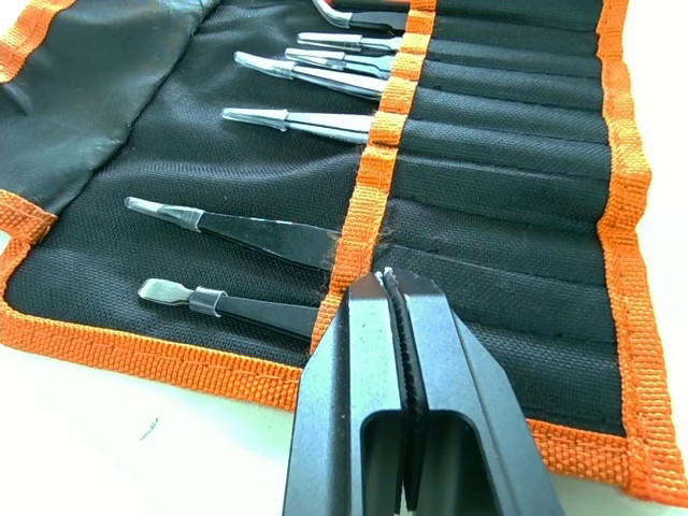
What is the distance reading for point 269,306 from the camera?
101 millimetres

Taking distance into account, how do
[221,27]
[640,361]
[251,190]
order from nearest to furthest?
[640,361] < [251,190] < [221,27]

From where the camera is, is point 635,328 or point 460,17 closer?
point 635,328

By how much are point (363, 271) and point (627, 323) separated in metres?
0.062

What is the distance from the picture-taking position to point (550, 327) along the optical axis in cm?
9.7

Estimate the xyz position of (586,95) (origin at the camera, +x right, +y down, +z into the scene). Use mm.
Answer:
(78, -52, 134)

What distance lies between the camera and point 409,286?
3.10 inches

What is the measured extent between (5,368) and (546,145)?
5.86 inches

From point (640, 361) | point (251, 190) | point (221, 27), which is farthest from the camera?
point (221, 27)

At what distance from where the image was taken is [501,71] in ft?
0.447

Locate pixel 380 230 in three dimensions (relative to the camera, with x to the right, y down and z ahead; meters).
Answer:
(0.009, -0.006, 0.110)

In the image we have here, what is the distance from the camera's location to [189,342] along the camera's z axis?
10.1 cm

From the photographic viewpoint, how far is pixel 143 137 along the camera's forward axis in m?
0.139

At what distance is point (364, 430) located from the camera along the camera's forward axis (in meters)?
0.054

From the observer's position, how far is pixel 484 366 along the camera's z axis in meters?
0.064

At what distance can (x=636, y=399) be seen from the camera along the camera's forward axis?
0.282ft

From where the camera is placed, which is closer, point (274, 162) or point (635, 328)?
point (635, 328)

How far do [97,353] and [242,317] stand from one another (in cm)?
3.8

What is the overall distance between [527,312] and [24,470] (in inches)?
4.72

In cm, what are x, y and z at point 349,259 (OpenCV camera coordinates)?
(0.1, 0.1, 10.1)

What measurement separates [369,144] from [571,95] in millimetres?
69

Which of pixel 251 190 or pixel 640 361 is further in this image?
pixel 251 190

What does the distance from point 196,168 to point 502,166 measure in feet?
0.290
